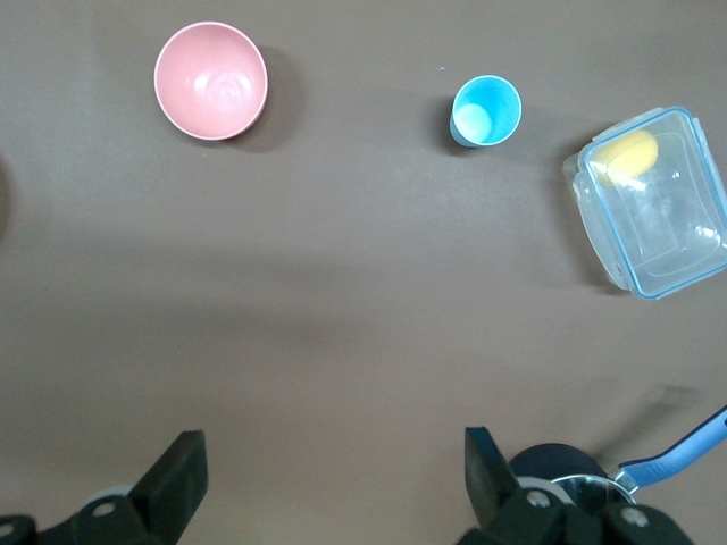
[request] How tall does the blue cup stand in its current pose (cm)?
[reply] Approx. 6.8 cm
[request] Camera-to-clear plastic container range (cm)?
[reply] Approx. 51.5 cm
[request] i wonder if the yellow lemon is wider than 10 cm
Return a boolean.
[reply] False
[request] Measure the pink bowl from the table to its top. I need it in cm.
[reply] Approx. 4.2 cm
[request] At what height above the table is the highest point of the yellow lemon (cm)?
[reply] Approx. 6.9 cm
